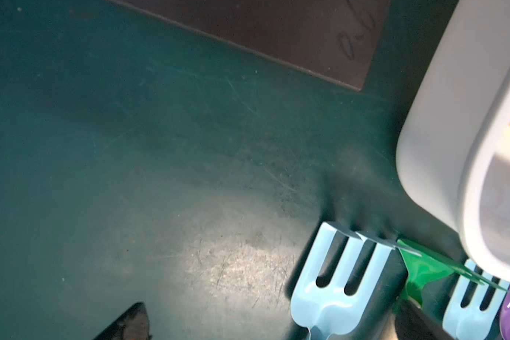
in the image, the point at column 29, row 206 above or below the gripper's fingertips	Above
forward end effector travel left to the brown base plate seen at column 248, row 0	3.5 inches
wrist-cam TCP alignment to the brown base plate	Left by 0.5 inches and up by 3.9 inches
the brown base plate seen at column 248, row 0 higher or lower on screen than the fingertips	Higher
